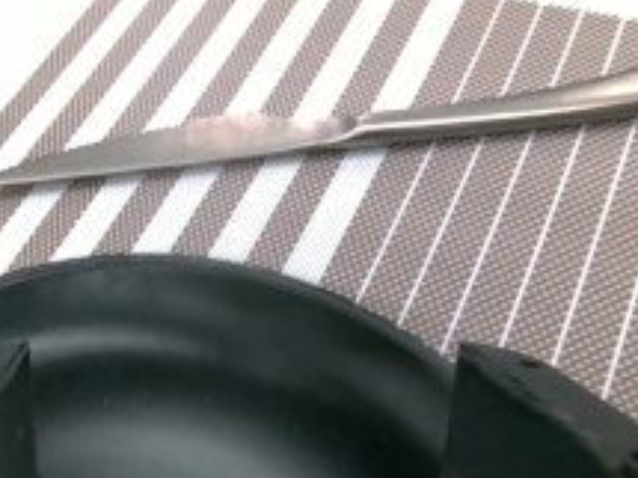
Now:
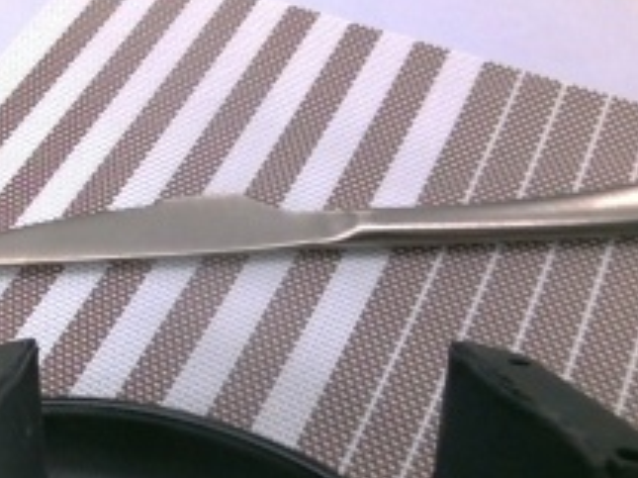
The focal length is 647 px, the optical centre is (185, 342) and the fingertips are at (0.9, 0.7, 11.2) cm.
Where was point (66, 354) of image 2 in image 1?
[110, 248]
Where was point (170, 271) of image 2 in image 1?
[197, 177]
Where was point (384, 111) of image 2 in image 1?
[380, 37]
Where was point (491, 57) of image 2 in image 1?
out of view
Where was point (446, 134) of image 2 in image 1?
[435, 51]
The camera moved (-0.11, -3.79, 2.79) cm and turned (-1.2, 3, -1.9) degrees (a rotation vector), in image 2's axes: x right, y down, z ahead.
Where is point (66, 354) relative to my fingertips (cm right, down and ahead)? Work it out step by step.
Same point in image 1: (110, 248)
Lens distortion: small
With the camera's turn undone = (110, 248) rotated by (1.2, -3, 1.9) degrees = (79, 230)
Parallax in y = 230 − 354 = -124 px
Pixels from centre = 230 − 342 = -112 px
Depth = (focal length × move down − pixels from centre × move ahead) ÷ parallax = (647 × (-3.79) − (-112) × 2.79) ÷ (-124) = (-2452.13 − (-312.48)) ÷ (-124) = -2139.65 ÷ (-124) = 17.3 cm
Right of the camera = (x − centre x) × depth ÷ focal length = (66 − 185) × 17.3 ÷ 647 = -3.2 cm
Down from the camera = (y − centre y) × depth ÷ focal length = (354 − 342) × 17.3 ÷ 647 = 0.3 cm
From the fingertips = (right, down, depth) − fingertips = (-3.2, 0.3, 17.3) − (0.9, 0.7, 11.2) = (-4.1, -0.4, 6.1) cm
If I closed now, would that point be between the fingertips? no
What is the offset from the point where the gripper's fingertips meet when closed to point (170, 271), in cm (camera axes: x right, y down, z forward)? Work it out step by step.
Same point in image 1: (197, 177)
Lens distortion: small
With the camera's turn undone = (197, 177) rotated by (1.2, -3, 1.9) degrees = (169, 162)
Parallax in y = 162 − 271 = -109 px
Pixels from centre = 162 − 342 = -180 px
Depth = (focal length × move down − pixels from centre × move ahead) ÷ parallax = (647 × (-3.79) − (-180) × 2.79) ÷ (-109) = (-2452.13 − (-502.2)) ÷ (-109) = -1949.93 ÷ (-109) = 17.9 cm
Right of the camera = (x − centre x) × depth ÷ focal length = (170 − 185) × 17.9 ÷ 647 = -0.4 cm
Down from the camera = (y − centre y) × depth ÷ focal length = (271 − 342) × 17.9 ÷ 647 = -2.0 cm
From the fingertips = (right, down, depth) − fingertips = (-0.4, -2.0, 17.9) − (0.9, 0.7, 11.2) = (-1.3, -2.7, 6.7) cm
If I closed now, would that point be between the fingertips? no
